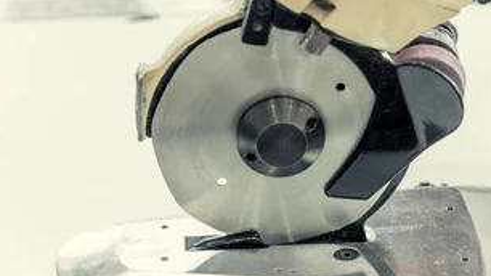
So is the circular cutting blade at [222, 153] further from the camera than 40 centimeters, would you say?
yes

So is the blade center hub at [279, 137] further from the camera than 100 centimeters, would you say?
no

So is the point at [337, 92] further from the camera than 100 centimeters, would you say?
no

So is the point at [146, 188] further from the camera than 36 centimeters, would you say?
yes

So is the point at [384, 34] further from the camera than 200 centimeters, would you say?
no

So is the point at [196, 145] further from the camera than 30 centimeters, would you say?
yes

